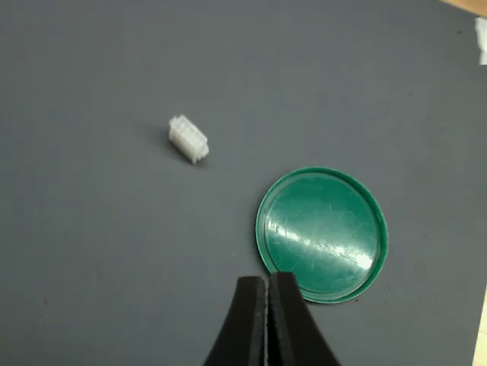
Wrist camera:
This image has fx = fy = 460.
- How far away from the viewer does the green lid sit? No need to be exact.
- 296 millimetres
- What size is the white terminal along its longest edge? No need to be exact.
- 31 millimetres
